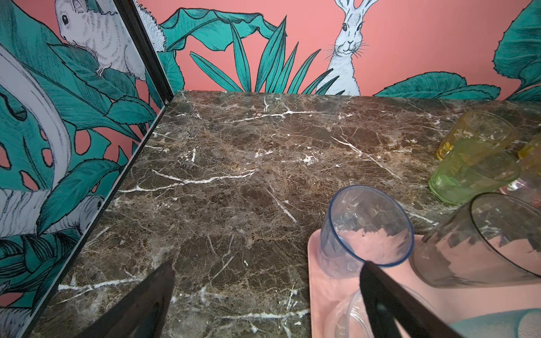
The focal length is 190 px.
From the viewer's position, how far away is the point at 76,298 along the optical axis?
287mm

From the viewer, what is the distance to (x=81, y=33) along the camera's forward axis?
369 mm

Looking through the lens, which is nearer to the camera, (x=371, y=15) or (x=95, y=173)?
(x=95, y=173)

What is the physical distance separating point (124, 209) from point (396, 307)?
440 mm

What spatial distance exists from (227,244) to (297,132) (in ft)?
0.967

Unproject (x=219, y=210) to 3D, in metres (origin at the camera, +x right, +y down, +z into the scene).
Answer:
(-0.087, 0.085, 0.364)

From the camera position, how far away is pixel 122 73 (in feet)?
1.537

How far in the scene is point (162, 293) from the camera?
0.085 metres

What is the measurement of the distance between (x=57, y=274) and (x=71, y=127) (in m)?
0.254

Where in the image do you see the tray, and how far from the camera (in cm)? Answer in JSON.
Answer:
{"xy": [317, 281], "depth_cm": 28.9}

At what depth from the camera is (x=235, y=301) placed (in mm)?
280

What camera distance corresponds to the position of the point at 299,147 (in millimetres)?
452

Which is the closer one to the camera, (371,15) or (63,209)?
(63,209)

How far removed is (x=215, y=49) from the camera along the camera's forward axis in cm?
52.1

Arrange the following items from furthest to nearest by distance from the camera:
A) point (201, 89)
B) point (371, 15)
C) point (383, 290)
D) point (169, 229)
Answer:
point (201, 89), point (371, 15), point (169, 229), point (383, 290)

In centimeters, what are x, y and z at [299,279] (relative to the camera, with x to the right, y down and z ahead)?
(5.4, 16.8, 29.4)

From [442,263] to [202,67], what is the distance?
0.645 m

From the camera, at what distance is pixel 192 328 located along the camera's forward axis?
263mm
